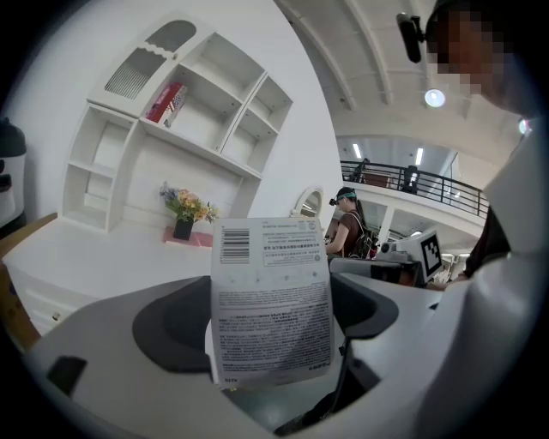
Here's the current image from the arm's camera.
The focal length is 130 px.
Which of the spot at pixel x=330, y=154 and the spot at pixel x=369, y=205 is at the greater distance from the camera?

The spot at pixel x=369, y=205.

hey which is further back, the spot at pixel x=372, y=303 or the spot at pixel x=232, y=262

The spot at pixel x=232, y=262.

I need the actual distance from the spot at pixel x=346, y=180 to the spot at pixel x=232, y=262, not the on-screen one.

4.93m.

